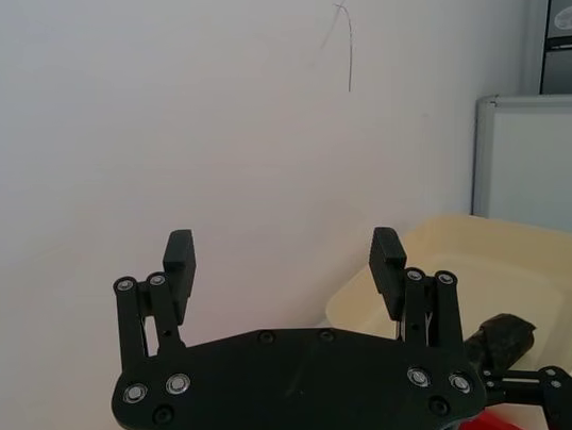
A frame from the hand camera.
* **nearer item, the spot at (50, 69) vs the spot at (289, 232):** spot at (50, 69)
* **dist the cream tub at (535, 265) to the garbage bag at (501, 336) (centimeters):** 19.9
* **depth reading for the garbage bag at (501, 336) (centimeters):** 47.6
* **the cream tub at (535, 265) camera depth (centimeters):** 61.9
* **the spot at (534, 262) or the spot at (20, 315) nearer camera:** spot at (20, 315)
* **est. distance the spot at (50, 69) to the spot at (289, 232) (centimeters):** 32.0
